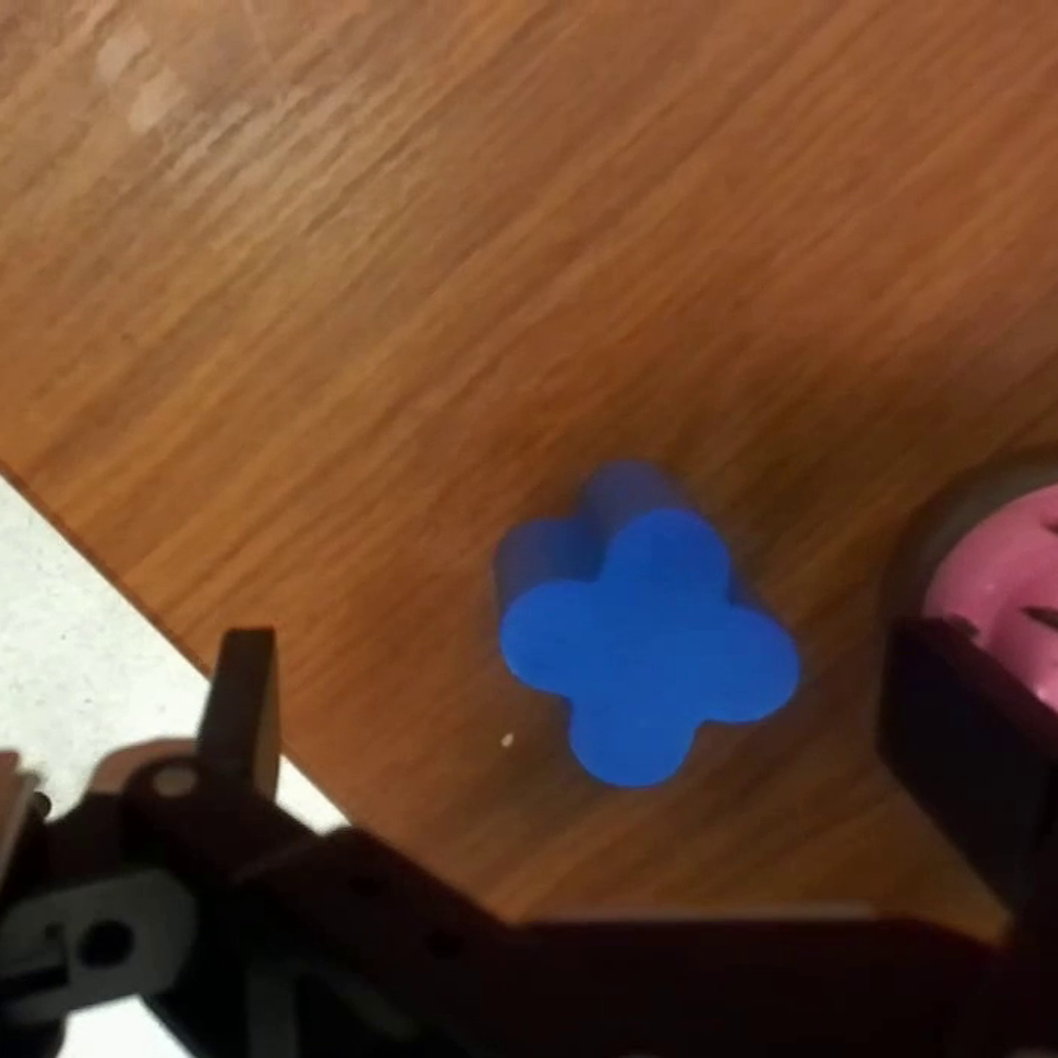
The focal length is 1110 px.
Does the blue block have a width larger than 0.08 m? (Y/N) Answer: N
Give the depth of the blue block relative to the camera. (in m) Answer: 0.159 m
